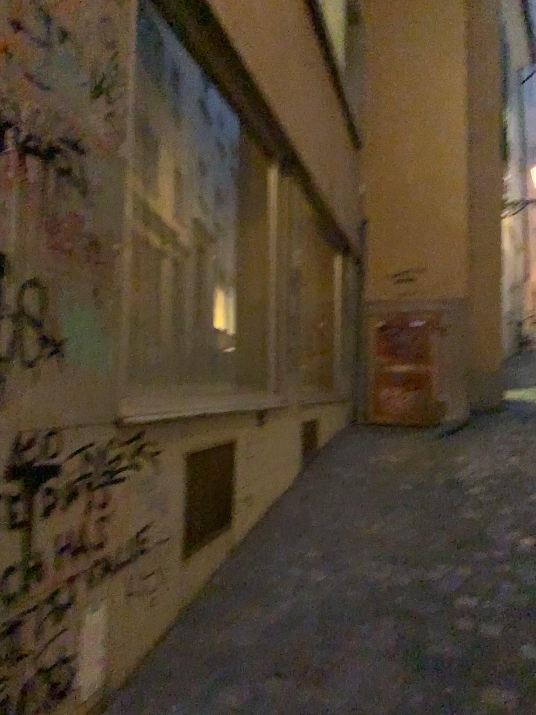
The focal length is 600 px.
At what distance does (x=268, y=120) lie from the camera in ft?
11.6

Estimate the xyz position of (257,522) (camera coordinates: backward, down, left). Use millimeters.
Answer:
(-3365, 975, 57)

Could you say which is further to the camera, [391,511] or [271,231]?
[271,231]

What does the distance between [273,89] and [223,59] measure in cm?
48

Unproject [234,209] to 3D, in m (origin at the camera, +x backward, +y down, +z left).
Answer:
(-3.59, -0.84, 0.20)

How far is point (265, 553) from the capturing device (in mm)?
2928

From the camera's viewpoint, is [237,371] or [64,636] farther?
[237,371]

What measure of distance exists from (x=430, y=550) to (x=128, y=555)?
1570mm

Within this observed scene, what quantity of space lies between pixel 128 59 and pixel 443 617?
7.30ft

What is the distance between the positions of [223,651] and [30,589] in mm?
861

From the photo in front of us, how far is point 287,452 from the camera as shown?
3.79 metres

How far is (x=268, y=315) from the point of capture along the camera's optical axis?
391cm

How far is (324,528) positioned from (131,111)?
2.29m

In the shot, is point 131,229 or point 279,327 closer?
point 131,229

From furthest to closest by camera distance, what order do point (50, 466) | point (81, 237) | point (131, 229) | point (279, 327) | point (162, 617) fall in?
1. point (279, 327)
2. point (131, 229)
3. point (162, 617)
4. point (81, 237)
5. point (50, 466)

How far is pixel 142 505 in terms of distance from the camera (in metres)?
2.00

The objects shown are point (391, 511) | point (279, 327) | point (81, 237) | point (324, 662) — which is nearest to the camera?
point (81, 237)

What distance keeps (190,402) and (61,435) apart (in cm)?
81

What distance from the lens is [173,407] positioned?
7.21 feet

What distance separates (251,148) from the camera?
3678 millimetres

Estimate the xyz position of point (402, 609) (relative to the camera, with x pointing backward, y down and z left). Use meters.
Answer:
(-2.31, 1.01, -0.52)

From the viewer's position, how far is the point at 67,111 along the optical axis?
62.1 inches

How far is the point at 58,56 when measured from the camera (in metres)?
1.53
